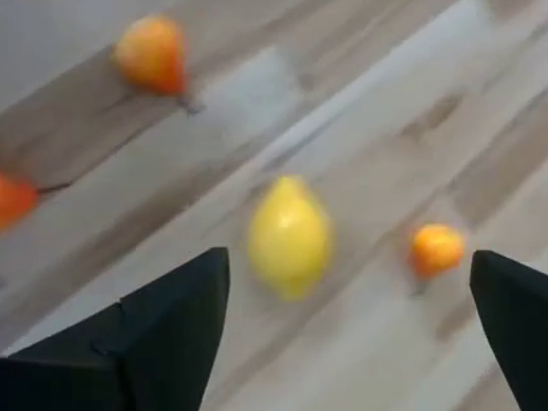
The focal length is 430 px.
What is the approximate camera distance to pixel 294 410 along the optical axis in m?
0.259

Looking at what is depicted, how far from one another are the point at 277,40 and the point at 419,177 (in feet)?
0.401

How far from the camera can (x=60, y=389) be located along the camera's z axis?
48 mm

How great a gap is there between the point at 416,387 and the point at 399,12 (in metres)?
0.243

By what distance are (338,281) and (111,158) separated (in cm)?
14.4

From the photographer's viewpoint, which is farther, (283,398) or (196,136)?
(283,398)

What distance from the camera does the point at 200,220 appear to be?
0.773ft

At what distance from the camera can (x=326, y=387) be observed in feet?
0.866

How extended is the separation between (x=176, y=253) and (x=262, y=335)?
0.227ft

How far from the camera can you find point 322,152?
0.252m

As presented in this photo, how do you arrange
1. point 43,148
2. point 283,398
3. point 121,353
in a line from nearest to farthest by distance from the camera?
point 121,353
point 43,148
point 283,398

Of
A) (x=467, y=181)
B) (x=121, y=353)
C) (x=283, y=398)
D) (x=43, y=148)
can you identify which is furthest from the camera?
(x=467, y=181)

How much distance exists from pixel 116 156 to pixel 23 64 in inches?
2.27

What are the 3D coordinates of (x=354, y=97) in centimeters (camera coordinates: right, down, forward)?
(4.9, -6.5, 25.4)

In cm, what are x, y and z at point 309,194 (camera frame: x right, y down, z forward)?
(2.1, -0.6, 25.1)

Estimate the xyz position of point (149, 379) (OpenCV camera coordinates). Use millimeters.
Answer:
(-19, 27, 68)

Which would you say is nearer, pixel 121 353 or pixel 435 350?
pixel 121 353

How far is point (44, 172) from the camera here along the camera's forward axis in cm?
21.4

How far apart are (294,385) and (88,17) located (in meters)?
0.227

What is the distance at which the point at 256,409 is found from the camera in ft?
0.828

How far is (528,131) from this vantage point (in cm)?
29.3

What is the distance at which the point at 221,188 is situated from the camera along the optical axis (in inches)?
9.34

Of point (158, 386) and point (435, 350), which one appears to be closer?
point (158, 386)
